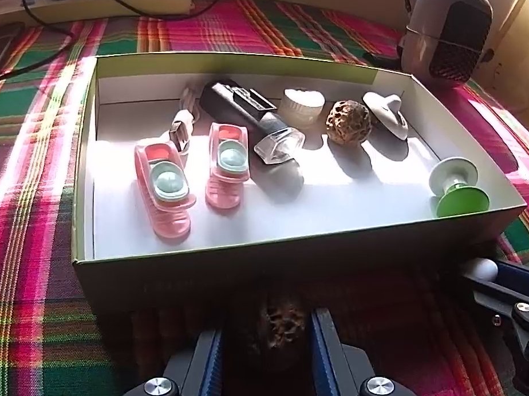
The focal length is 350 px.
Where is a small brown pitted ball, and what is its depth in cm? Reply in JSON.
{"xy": [350, 119], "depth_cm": 20.3}
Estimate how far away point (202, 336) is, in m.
0.103
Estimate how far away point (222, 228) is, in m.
0.158
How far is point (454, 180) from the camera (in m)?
0.189
